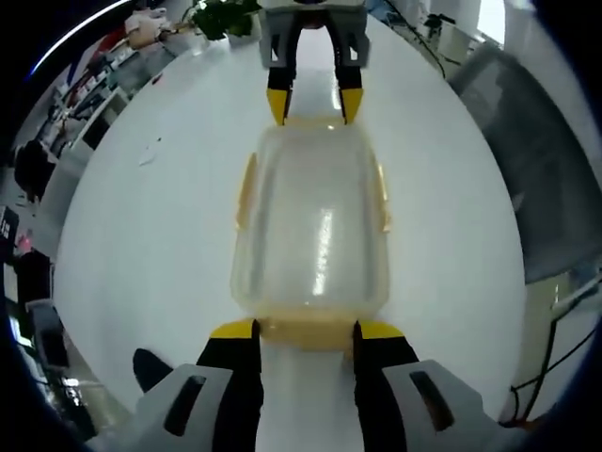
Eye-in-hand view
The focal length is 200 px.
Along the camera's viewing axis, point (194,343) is 15.6 cm out.
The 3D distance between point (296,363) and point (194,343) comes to 10.7 cm.
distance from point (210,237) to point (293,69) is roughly 19.0 cm
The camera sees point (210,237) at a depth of 19.5 cm.
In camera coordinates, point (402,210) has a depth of 18.3 cm.
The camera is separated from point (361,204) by 18.4 cm.
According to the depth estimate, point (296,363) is 14.4 cm from the camera.
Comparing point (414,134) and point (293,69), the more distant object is point (414,134).
